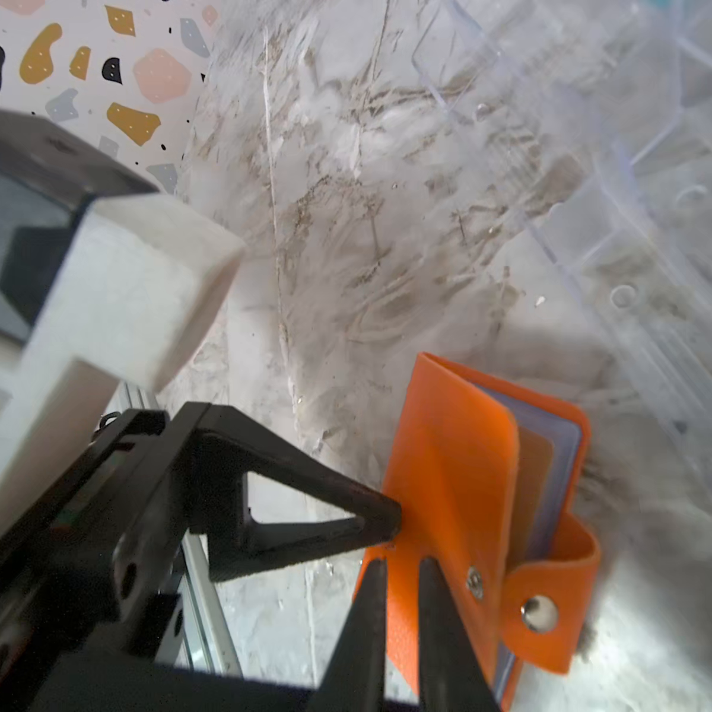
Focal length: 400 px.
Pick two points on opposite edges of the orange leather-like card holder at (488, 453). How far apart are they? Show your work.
Physical span: about 6.8 cm
Edge pixels: (402, 517), (599, 568)
Span in pixels = sqrt((599 - 402)^2 + (568 - 517)^2) = 203 px
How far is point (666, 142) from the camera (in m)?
0.12
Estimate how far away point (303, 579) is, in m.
0.22
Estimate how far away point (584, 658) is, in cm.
11.8
